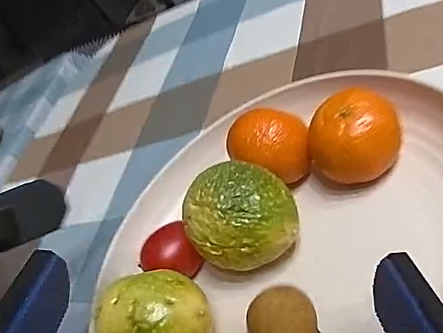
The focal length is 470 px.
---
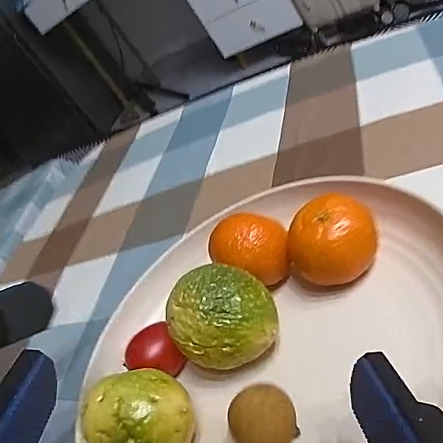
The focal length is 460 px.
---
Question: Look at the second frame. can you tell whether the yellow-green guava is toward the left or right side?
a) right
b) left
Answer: b

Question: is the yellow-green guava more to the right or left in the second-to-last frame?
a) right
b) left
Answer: b

